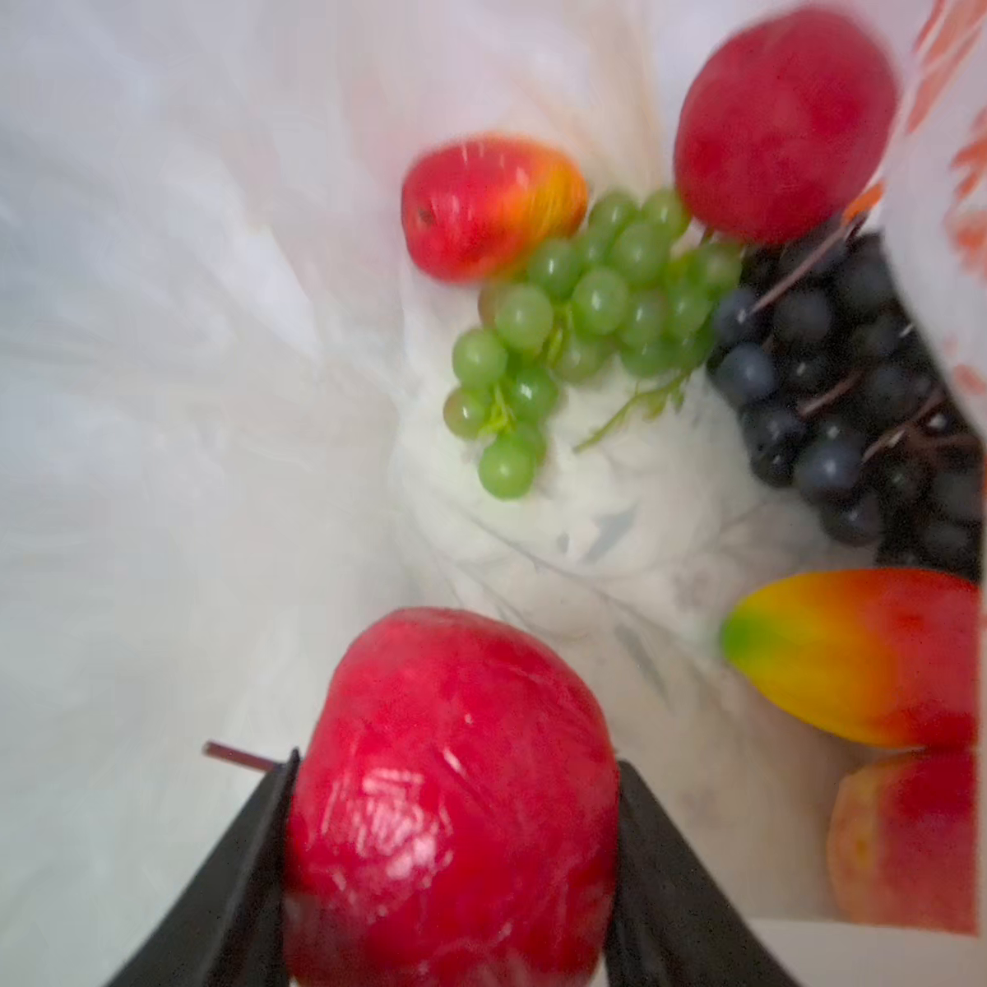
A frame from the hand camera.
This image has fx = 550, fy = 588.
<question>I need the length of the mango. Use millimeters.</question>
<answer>approx. 66 millimeters</answer>
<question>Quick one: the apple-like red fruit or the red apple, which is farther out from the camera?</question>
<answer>the apple-like red fruit</answer>
